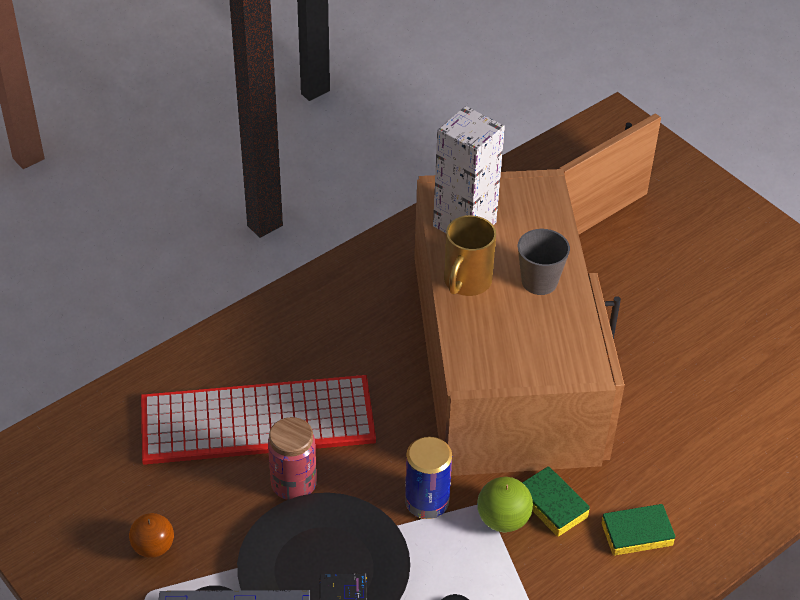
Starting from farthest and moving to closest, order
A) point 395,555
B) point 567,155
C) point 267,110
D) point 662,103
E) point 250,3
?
1. point 662,103
2. point 267,110
3. point 250,3
4. point 567,155
5. point 395,555

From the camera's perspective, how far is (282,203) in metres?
3.710

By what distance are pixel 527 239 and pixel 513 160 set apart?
20.40 inches

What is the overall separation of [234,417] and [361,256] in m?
0.416

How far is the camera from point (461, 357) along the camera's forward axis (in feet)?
7.412

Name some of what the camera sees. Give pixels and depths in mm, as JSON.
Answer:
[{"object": "cup", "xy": [542, 260], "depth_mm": 2369}, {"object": "mug", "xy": [469, 255], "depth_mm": 2278}]

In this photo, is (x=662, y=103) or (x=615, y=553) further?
(x=662, y=103)

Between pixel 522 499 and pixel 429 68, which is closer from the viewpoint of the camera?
pixel 522 499

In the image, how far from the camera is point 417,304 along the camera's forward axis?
2.578m

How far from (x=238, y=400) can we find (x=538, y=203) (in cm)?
57.6

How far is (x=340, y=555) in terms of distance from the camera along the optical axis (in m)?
2.233

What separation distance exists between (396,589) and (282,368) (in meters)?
0.461

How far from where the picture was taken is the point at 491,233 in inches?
91.15

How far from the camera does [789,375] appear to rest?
248.6 centimetres

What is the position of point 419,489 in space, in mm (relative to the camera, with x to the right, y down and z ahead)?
(28, 275, 2228)

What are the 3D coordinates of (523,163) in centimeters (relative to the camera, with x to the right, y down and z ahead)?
(22.7, -25.1, 282.0)

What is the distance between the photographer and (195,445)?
7.709 feet

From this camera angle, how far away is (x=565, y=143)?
2860mm
